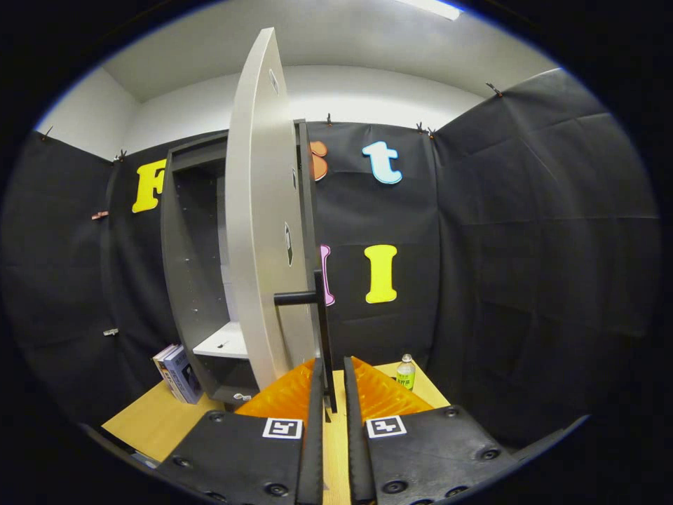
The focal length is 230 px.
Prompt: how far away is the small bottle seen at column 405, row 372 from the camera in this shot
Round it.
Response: 62 cm

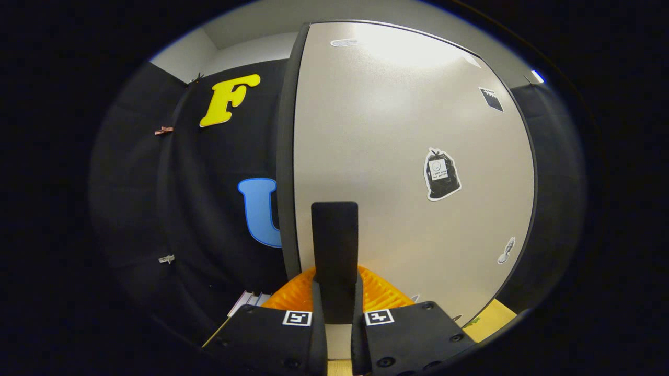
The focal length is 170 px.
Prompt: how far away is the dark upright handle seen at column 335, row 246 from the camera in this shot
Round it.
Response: 10 cm

